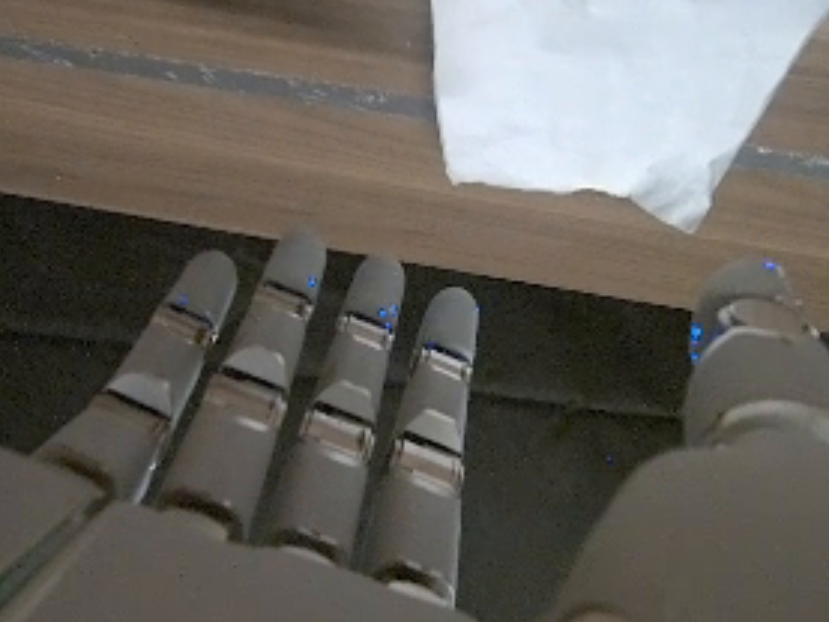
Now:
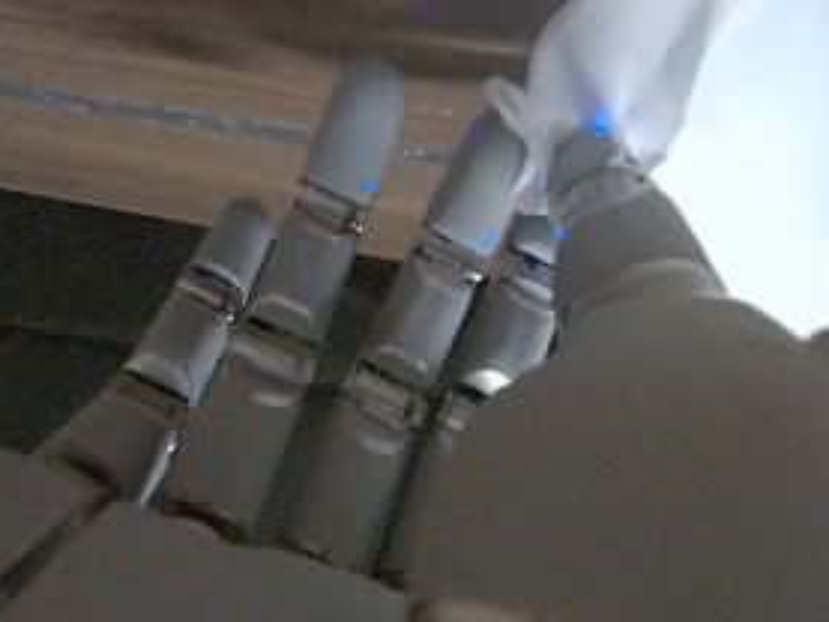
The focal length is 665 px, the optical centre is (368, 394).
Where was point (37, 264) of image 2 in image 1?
[3, 263]
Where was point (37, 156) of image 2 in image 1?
[12, 137]
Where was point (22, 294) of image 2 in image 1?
out of view
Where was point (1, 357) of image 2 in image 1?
out of view
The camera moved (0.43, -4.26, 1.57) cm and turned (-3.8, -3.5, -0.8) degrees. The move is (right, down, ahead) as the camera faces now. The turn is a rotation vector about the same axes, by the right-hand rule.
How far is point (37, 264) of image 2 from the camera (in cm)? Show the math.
Match in image 1: (3, 263)
Lens distortion: small, but non-square pixels can throw off triangulation
Depth by eye ~ 54.9 cm
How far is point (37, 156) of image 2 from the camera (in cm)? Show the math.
Match in image 1: (12, 137)
Lens distortion: small, but non-square pixels can throw off triangulation
Depth by eye ~ 36.5 cm
